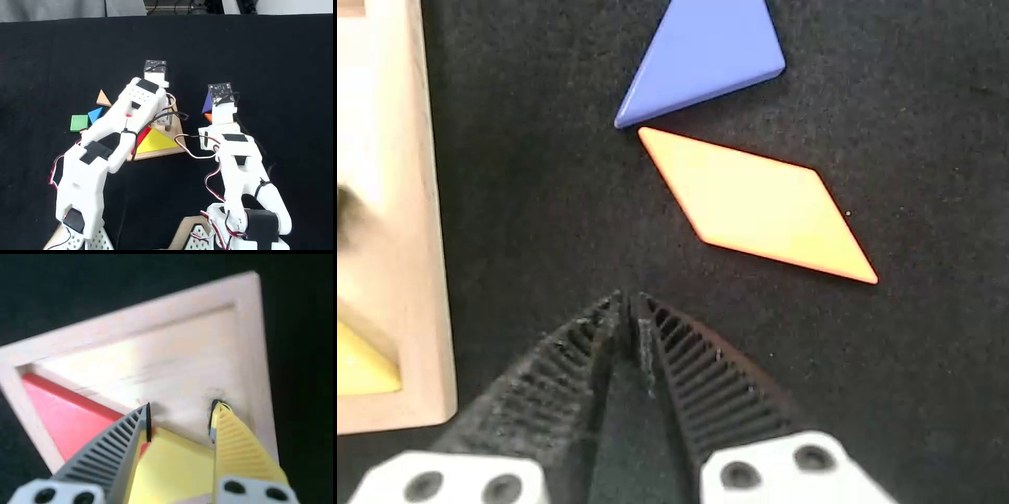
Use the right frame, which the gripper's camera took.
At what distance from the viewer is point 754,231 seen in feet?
0.428

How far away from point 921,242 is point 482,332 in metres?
0.130

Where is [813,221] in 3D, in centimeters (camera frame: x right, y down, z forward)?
(3.6, -0.8, 13.1)

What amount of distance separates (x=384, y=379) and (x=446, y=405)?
0.018 m

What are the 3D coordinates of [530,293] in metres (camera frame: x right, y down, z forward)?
(-0.044, 0.012, 0.136)

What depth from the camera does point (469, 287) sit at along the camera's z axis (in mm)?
135

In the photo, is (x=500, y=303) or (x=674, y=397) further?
(x=500, y=303)

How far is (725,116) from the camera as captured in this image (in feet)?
0.451

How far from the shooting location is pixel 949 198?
0.461 feet

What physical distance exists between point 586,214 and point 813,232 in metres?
0.064

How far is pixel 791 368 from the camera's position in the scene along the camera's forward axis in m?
0.139

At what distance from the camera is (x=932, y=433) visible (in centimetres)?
14.1

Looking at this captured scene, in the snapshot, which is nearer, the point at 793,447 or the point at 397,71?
the point at 793,447

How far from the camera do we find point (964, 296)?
14.1 centimetres

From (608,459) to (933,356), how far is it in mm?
100

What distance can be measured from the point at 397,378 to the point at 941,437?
0.156m

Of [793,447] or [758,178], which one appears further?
[758,178]

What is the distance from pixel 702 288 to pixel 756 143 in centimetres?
4.5

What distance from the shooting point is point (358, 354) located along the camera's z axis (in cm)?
12.8

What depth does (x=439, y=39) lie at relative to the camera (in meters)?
0.134

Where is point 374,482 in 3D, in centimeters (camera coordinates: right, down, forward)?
(-4.7, 3.5, 7.1)
